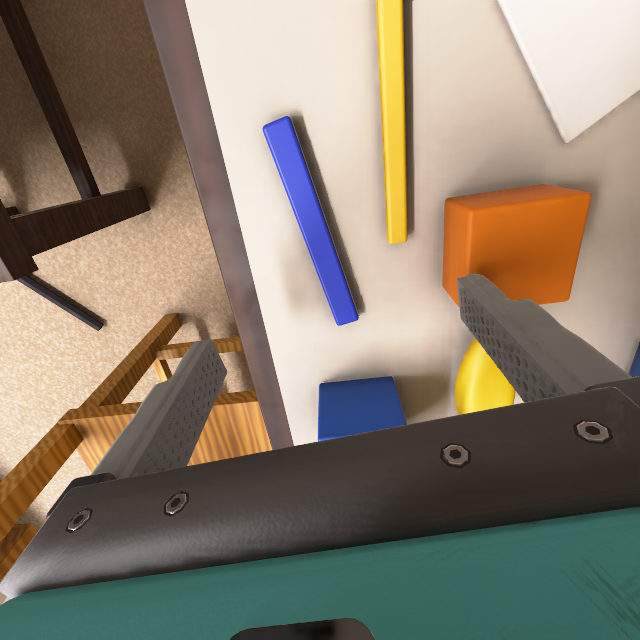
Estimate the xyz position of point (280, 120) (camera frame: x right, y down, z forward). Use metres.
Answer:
(-0.018, -0.089, 0.151)

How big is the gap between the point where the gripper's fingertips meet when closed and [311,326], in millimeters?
57

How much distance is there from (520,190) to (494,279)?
0.046 metres

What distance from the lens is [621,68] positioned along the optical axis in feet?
0.474

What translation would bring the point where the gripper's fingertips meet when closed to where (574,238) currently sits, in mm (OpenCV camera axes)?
(105, -39, -6)

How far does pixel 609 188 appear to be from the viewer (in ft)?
0.556

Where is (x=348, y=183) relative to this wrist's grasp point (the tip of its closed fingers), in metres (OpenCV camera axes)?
(0.008, -0.073, 0.018)

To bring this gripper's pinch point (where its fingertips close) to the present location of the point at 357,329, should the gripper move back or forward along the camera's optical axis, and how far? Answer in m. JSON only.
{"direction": "forward", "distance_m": 0.057}

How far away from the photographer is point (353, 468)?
0.191 ft

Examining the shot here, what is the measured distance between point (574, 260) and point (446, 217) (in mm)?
59

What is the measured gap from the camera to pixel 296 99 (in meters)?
0.154

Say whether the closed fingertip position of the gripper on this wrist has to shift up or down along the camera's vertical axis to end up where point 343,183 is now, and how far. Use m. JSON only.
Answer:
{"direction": "up", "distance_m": 0.073}

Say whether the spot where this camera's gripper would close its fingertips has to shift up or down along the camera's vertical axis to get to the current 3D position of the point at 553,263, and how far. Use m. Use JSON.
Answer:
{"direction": "up", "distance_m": 0.029}

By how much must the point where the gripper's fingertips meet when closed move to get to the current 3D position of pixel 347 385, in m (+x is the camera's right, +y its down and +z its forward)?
(0.012, 0.039, 0.069)

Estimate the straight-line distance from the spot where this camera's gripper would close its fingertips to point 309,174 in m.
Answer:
0.075

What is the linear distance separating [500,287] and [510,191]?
4.7cm

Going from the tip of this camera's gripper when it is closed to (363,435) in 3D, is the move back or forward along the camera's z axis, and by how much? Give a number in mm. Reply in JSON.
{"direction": "back", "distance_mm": 89}

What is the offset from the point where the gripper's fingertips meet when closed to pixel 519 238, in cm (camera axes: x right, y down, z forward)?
(8.1, -3.9, -0.6)

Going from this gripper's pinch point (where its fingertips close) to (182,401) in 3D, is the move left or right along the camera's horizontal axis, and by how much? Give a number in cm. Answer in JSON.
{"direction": "left", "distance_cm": 5.6}

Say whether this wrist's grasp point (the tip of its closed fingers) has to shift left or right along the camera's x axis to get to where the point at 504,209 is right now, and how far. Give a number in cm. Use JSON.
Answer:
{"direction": "right", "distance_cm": 7.1}
